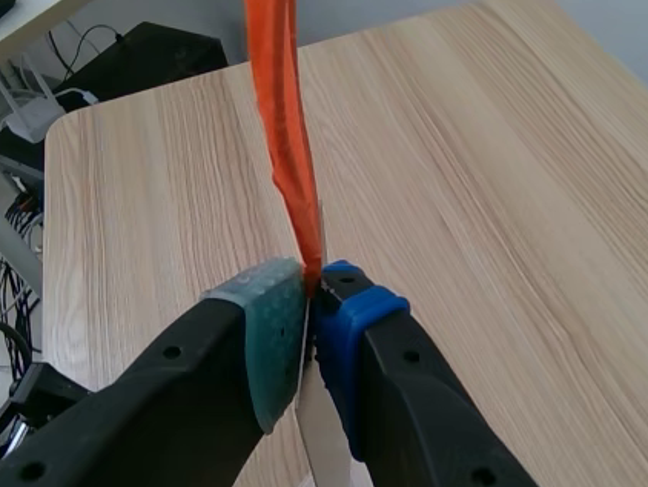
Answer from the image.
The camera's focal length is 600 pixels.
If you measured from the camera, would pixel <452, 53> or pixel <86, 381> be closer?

Pixel <86, 381>.

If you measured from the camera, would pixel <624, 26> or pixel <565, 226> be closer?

Pixel <565, 226>.

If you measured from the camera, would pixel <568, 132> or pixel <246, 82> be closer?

Pixel <568, 132>.

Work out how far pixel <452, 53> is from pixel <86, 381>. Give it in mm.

491mm.

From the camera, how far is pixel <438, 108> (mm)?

605mm.

